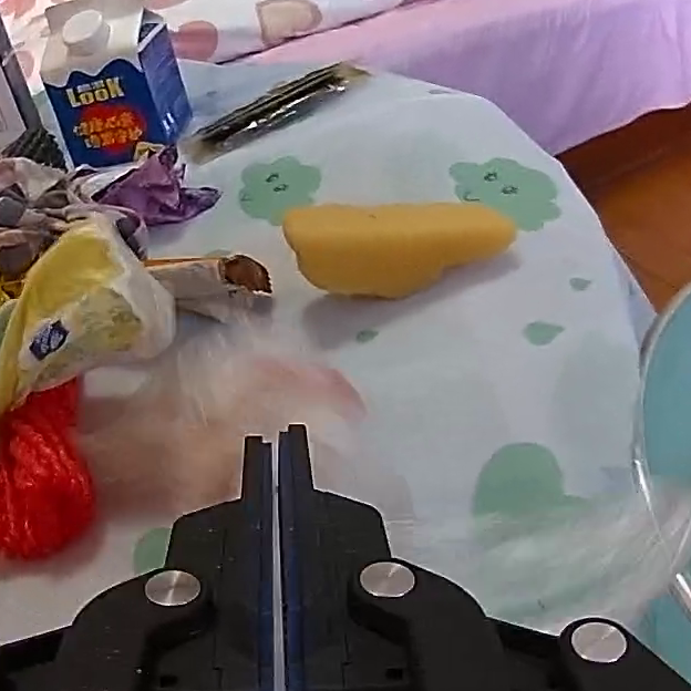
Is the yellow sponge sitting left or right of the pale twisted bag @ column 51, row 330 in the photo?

right

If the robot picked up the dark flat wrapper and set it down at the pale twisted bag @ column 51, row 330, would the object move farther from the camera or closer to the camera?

closer

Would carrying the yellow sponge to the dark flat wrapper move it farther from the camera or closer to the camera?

farther

